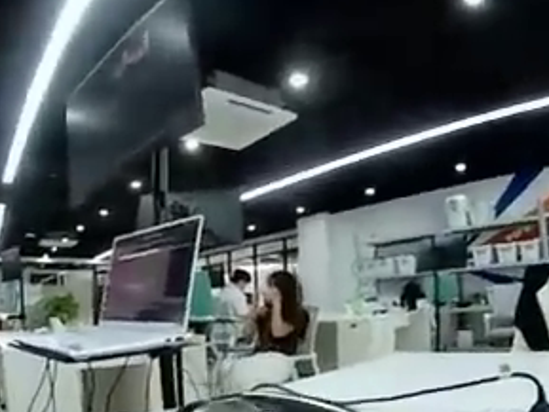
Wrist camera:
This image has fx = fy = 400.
the spot at <420, 166> range from camera (m): 5.5
the open laptop at pixel <137, 289> to the spot at <232, 65> dist (m): 2.8
depth reading for the spot at <143, 33> (m): 0.8
